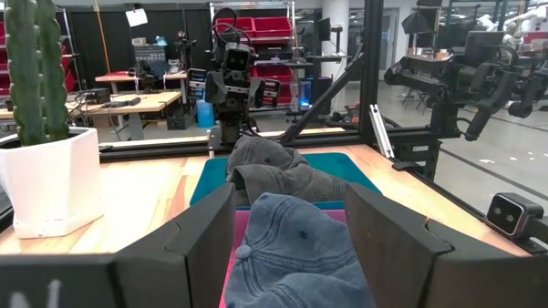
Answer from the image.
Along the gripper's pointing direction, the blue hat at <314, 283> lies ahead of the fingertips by 8 cm.
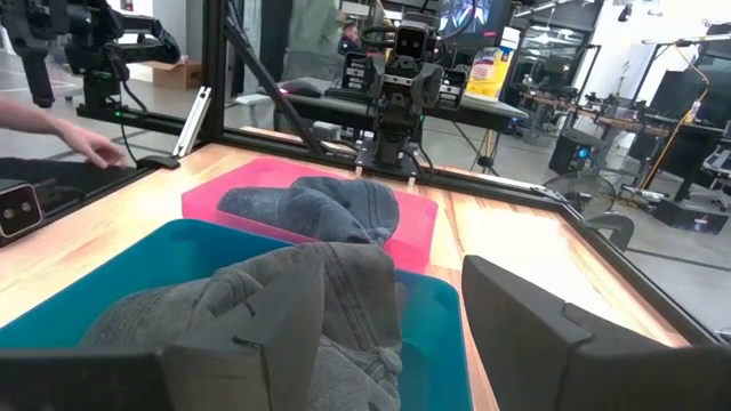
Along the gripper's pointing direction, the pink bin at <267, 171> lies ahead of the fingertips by 39 cm.
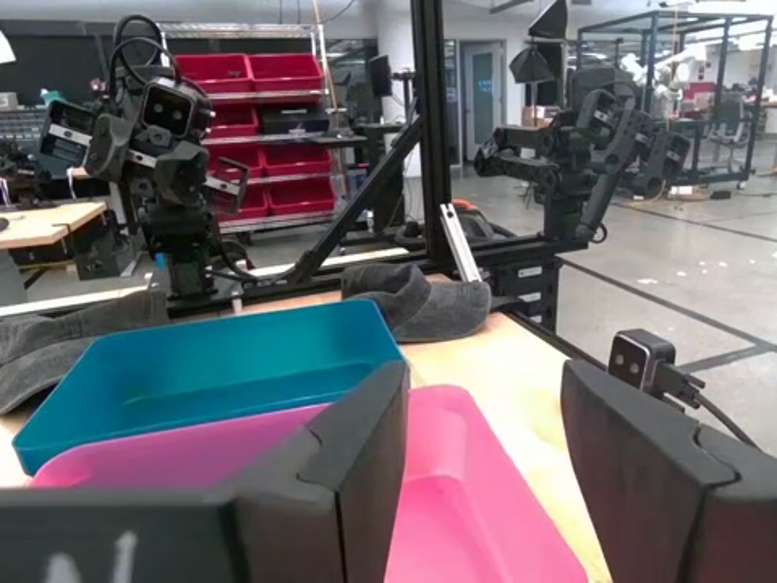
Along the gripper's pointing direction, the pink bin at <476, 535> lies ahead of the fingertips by 16 cm.
